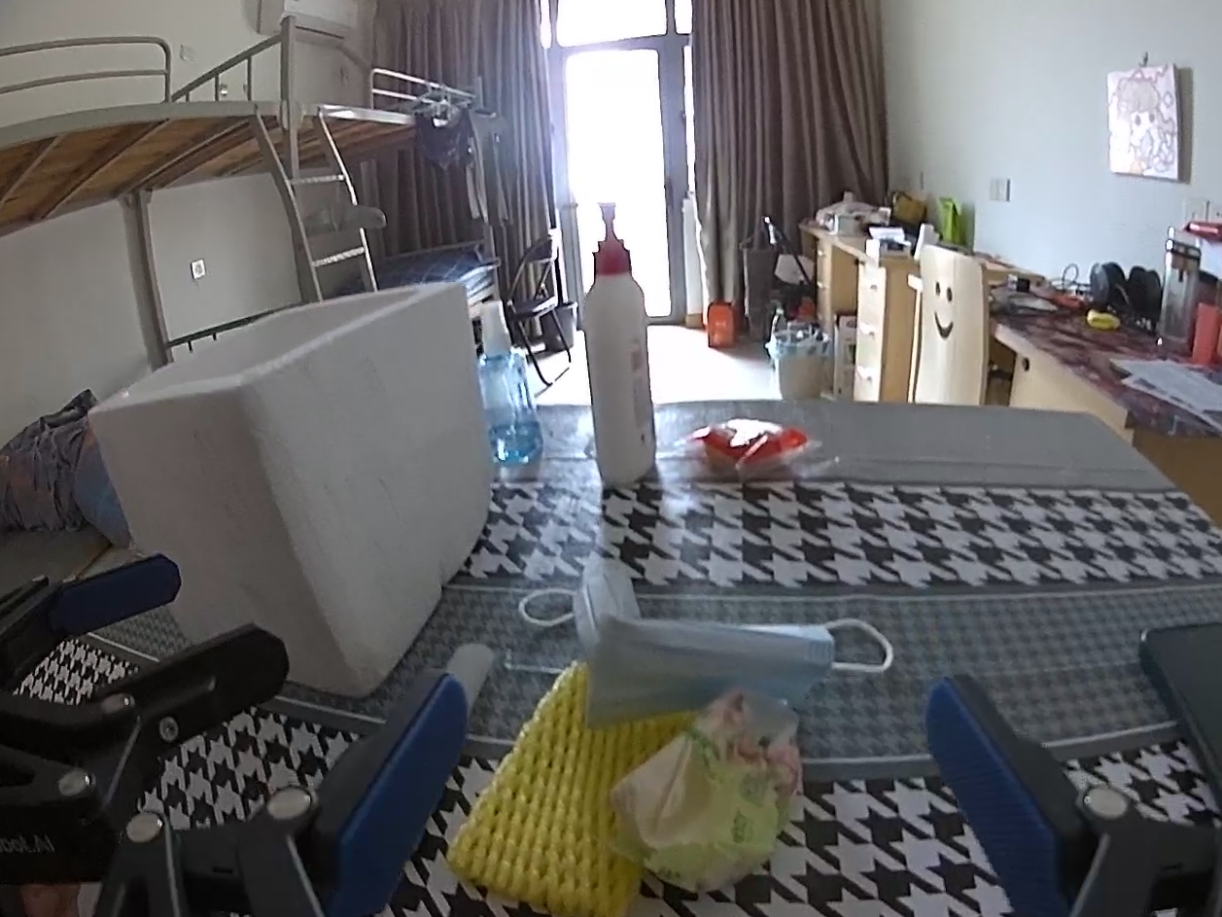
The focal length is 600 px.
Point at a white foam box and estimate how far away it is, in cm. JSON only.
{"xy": [305, 472], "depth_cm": 19.5}
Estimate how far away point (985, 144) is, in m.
1.794
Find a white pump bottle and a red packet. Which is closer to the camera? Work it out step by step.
White pump bottle: at (618, 365), depth: about 37.3 cm
Red packet: at (752, 442), depth: about 41.4 cm
Depths: 37.3 < 41.4
Closer: white pump bottle
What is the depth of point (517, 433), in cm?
45.4
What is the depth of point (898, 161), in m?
2.853
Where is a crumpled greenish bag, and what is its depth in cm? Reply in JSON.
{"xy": [709, 797], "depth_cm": 17.3}
